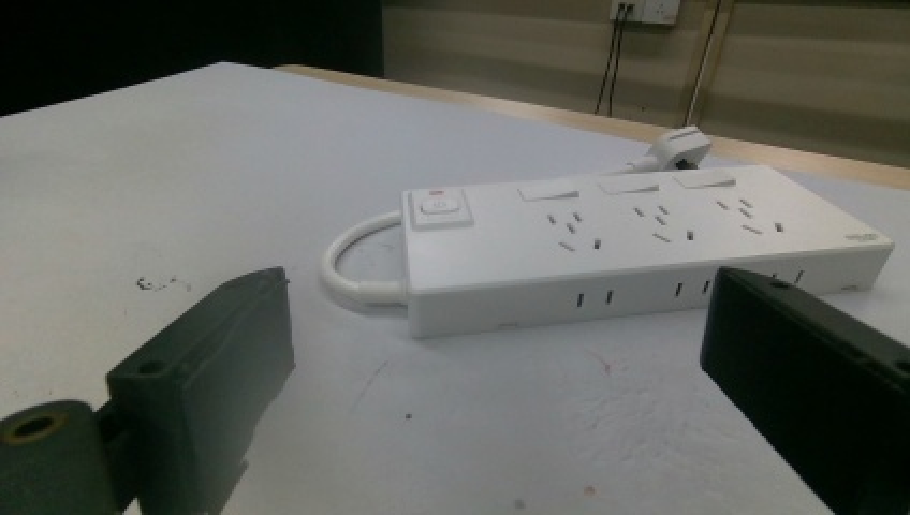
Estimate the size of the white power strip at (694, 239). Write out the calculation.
Physical size ≈ 21.1 cm
Edge pixels: (406, 264), (866, 225)
Apparent size = √((866 - 406)² + (264 - 225)²) = 462 px
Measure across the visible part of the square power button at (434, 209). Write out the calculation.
Physical size ≈ 2.9 cm
Edge pixels: (408, 209), (468, 209)
Apparent size = 468 - 408 = 60 px
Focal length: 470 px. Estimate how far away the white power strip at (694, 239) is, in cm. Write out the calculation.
Distance = focal length · physical size / apparent size = 470 · 21.1 / 462 = 21.5 cm
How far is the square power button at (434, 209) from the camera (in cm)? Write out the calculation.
Distance = focal length · physical size / apparent size = 470 · 2.9 / 60 = 22.7 cm
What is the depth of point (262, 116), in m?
0.42
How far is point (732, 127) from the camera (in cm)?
127.7
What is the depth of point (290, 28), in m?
1.05
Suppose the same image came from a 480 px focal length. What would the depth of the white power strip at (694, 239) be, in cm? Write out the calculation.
Distance = focal length · physical size / apparent size = 480 · 21.1 / 462 = 21.9 cm
